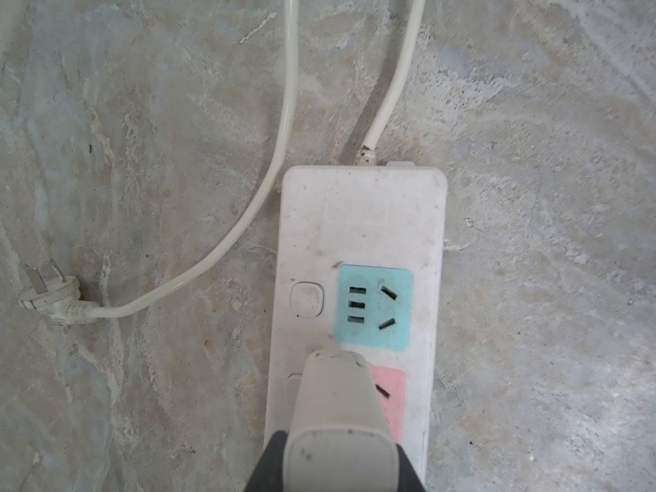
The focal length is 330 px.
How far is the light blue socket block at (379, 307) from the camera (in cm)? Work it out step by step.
Actual size ≈ 3.4 cm
Edges: (337, 304), (411, 311)
Size in the image = √((411 − 337)² + (311 − 304)²) = 74 px
Depth = focal length × actual size ÷ size in the image = 330 × 3.4 ÷ 74 = 15.2 cm
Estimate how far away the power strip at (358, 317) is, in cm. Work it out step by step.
Actual size ≈ 7.7 cm
Edges: (273, 311), (436, 323)
Size in the image = √((436 − 273)² + (323 − 311)²) = 163 px
Depth = focal length × actual size ÷ size in the image = 330 × 7.7 ÷ 163 = 15.6 cm
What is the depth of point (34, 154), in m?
0.237
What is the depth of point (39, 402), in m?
0.229
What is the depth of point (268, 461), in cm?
7.9
